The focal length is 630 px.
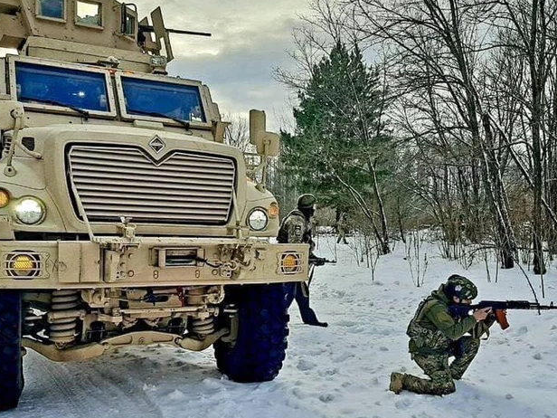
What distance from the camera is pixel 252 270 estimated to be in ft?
14.9

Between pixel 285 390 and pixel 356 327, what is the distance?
278 centimetres

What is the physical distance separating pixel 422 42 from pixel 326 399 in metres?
8.64

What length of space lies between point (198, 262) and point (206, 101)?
2.56 meters

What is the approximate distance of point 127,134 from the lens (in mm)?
4523

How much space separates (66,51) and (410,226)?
1361 cm

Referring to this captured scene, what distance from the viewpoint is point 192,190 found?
15.3 feet

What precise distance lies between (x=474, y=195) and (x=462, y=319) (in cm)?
1257

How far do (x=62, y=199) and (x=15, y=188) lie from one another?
0.96ft

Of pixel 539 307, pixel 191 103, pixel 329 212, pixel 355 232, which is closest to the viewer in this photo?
pixel 539 307

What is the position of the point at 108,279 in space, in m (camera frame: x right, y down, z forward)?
(-1.07, 0.44, 4.04)

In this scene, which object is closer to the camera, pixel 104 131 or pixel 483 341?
pixel 104 131

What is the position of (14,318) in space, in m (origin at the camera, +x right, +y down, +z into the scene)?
(-1.72, 0.72, 4.18)

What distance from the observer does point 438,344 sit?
15.5 feet

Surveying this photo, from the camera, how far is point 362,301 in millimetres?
9664

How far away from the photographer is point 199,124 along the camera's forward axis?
243 inches

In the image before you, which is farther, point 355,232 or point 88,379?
point 355,232

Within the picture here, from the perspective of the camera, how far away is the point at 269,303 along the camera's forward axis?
5.06m

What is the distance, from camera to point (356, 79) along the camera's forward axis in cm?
1685

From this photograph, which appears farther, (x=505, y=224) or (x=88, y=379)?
(x=505, y=224)

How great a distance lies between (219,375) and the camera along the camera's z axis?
5.35m

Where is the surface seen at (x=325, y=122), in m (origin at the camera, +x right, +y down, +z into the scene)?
(1.61, -2.91, 21.31)

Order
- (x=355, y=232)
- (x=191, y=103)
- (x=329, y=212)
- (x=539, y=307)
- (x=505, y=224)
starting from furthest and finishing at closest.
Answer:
(x=329, y=212), (x=355, y=232), (x=505, y=224), (x=191, y=103), (x=539, y=307)
